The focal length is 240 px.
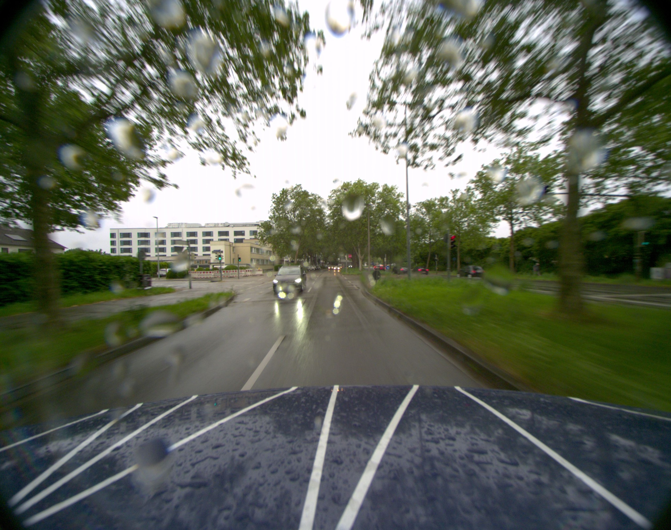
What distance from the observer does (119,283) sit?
1545cm

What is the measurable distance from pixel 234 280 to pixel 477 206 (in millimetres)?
30661

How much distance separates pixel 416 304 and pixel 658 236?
2180 cm

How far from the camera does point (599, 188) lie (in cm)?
1602

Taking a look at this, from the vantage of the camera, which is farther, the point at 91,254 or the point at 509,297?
the point at 91,254

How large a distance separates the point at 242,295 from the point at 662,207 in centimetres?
2983

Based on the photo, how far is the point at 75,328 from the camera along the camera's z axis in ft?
21.4

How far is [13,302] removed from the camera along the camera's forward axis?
10.5 m

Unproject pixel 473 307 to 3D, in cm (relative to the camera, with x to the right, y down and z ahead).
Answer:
(440, 128, 760)

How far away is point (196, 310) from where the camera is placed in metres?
8.68

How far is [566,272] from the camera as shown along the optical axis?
16.0 ft

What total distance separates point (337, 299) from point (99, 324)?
8.76 m

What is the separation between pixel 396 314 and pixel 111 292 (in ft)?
59.0

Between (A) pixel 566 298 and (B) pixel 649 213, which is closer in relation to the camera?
(A) pixel 566 298

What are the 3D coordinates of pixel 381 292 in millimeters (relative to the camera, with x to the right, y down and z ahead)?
(2191, 1196, 11565)

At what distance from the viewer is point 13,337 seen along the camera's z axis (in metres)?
5.38

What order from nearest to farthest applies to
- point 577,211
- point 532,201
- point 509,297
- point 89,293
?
1. point 577,211
2. point 509,297
3. point 89,293
4. point 532,201

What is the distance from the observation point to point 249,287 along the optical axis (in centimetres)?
1980

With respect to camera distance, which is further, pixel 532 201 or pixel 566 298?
pixel 532 201

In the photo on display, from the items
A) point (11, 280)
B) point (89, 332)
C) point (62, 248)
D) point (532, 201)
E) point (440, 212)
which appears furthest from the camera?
point (62, 248)

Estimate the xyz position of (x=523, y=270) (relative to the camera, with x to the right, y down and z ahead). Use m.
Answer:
(24.06, 0.31, 30.39)

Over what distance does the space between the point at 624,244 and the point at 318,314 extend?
1017 inches

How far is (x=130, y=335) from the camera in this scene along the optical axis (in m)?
5.44
